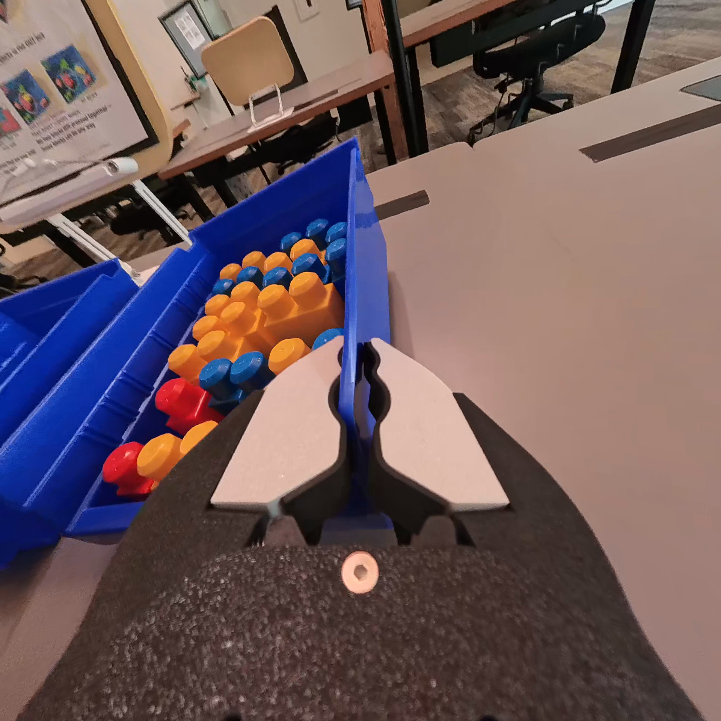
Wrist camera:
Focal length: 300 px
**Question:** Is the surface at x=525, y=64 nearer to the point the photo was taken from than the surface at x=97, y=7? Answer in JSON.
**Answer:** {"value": false}

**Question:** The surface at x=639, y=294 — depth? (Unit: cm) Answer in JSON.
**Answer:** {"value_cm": 23.6}

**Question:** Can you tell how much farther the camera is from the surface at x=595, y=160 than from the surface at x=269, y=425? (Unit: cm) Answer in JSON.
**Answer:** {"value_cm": 29.4}

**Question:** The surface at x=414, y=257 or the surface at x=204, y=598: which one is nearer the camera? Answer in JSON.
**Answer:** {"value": "surface at x=204, y=598"}

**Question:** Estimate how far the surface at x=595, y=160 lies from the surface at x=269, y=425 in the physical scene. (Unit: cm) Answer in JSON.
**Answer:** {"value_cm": 50.8}

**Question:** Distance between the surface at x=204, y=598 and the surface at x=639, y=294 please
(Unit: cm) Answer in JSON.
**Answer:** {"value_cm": 31.9}

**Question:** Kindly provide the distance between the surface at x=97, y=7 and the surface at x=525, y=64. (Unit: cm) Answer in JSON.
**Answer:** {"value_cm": 217.4}

